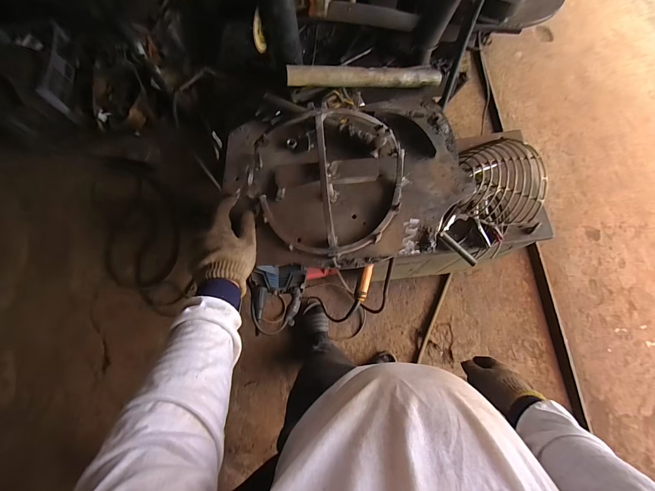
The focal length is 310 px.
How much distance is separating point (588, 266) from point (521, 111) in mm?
734

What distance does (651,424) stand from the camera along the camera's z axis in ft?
3.65

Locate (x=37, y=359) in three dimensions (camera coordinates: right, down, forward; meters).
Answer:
(-1.086, 0.429, 1.163)

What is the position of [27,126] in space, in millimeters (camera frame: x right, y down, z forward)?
(-1259, -500, 1304)

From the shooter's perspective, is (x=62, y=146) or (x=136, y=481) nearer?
(x=136, y=481)

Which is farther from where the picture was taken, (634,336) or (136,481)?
(634,336)

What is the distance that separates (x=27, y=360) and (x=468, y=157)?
164.2 cm

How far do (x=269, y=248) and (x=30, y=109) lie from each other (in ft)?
4.87

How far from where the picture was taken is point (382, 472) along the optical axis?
0.23 m

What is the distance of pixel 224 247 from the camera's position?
1.485ft

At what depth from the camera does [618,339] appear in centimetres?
116.6

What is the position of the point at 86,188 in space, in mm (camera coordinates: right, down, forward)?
(-1048, -247, 1356)

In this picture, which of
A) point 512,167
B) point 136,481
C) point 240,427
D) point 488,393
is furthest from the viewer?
point 240,427

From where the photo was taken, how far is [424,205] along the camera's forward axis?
0.51 m

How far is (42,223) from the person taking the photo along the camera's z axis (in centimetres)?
133.4

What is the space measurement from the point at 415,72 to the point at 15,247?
1.68 metres

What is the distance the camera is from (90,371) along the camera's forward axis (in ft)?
3.97

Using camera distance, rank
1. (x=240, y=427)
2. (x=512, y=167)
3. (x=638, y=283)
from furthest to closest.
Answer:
(x=638, y=283), (x=240, y=427), (x=512, y=167)

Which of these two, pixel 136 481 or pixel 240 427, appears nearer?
pixel 136 481

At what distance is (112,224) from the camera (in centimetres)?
132.9

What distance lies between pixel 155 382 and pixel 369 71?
559 millimetres

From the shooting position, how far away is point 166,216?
4.449 feet

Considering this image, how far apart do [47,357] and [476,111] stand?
202.3cm
